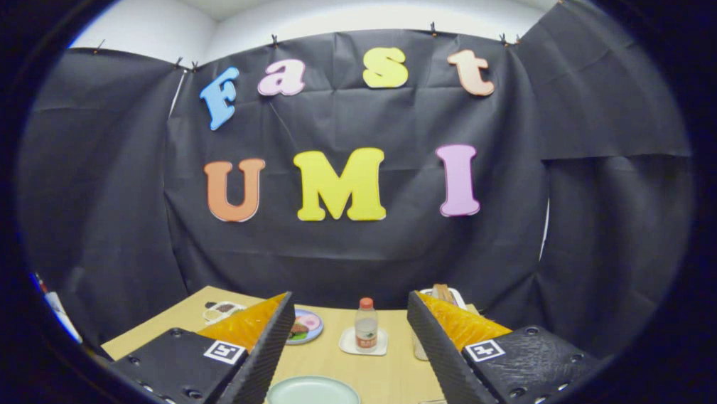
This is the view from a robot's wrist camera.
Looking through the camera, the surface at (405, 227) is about 84.8 cm away.
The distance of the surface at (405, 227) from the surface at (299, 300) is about 57.6 cm.
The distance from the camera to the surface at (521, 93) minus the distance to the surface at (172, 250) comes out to -17.2 cm.
